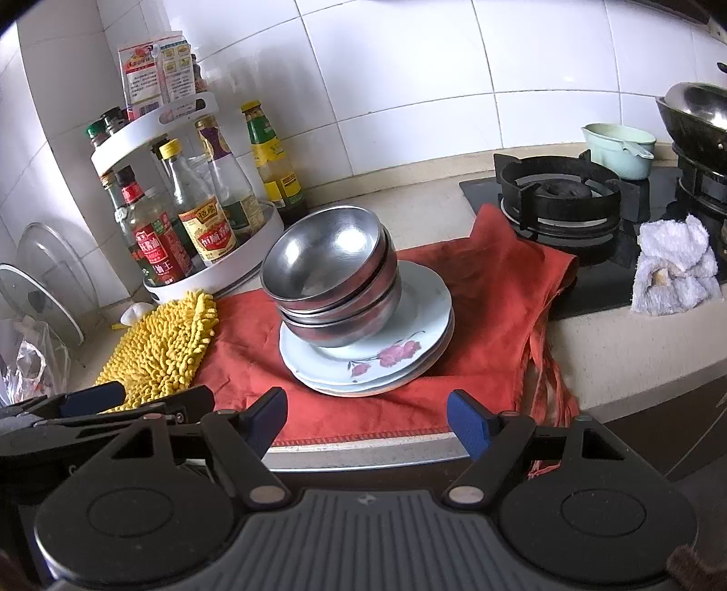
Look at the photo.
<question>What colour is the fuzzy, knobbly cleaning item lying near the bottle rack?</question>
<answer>The fuzzy, knobbly item is yellow.</answer>
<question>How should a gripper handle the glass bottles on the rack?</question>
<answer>Grip gently but firmly, keeping them upright</answer>
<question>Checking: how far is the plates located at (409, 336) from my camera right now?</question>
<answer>11.6 inches.</answer>
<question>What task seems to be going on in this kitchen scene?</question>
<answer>Handling or sorting stacked dishes</answer>
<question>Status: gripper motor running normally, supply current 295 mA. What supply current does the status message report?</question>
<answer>The reported supply current is 295 mA.</answer>
